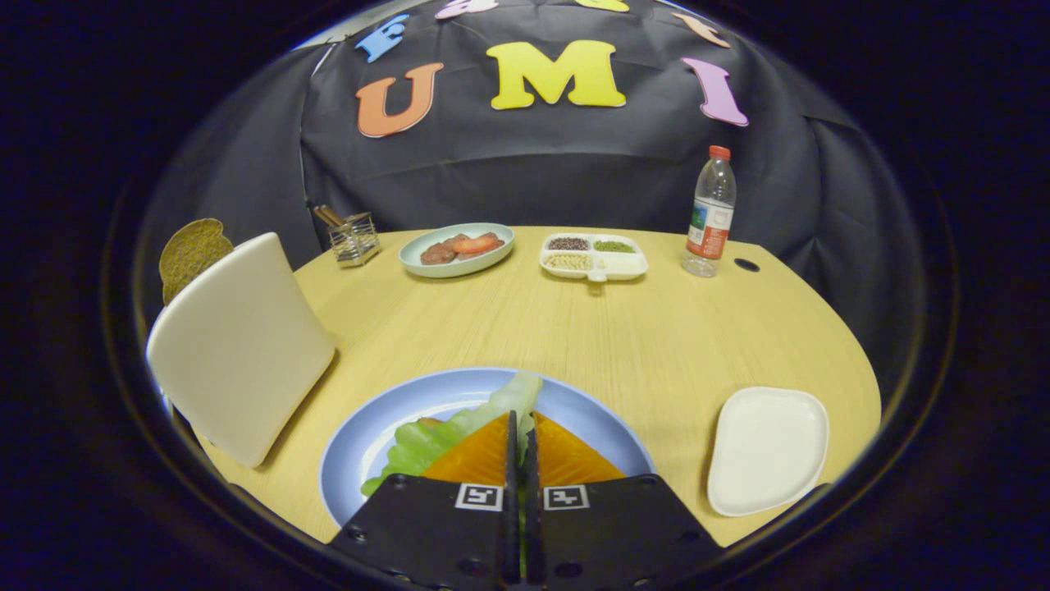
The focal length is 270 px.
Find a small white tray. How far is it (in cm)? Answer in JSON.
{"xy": [610, 265], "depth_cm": 37.1}
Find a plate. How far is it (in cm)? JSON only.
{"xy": [443, 392], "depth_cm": 18.7}
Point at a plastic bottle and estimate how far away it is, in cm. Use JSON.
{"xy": [716, 183], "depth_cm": 27.4}
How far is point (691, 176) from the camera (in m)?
0.55
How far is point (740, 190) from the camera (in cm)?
52.6
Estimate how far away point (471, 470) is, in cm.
7.8
